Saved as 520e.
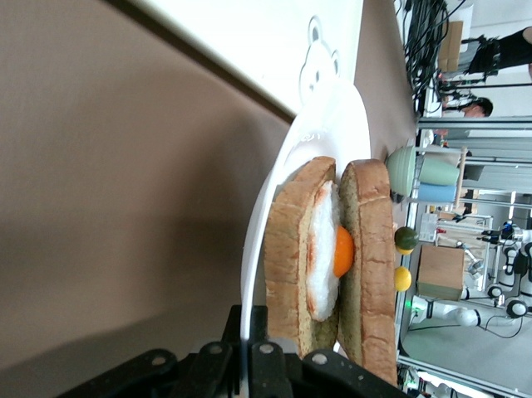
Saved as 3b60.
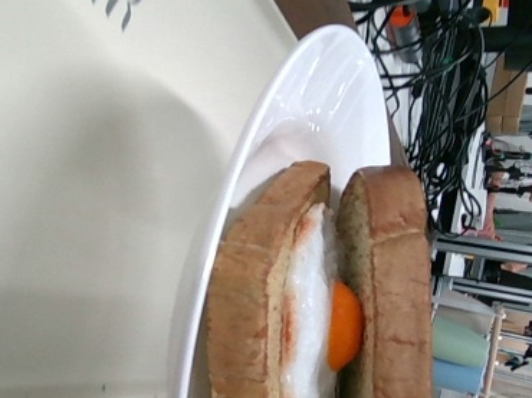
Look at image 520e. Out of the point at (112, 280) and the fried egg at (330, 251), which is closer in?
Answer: The point at (112, 280)
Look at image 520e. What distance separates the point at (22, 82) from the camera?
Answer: 4.4 inches
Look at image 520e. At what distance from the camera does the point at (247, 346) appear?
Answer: 5.0 inches
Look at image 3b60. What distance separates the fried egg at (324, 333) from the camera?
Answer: 7.5 inches
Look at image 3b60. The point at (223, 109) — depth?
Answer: 13.6 inches
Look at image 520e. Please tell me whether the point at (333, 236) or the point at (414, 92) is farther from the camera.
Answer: The point at (414, 92)
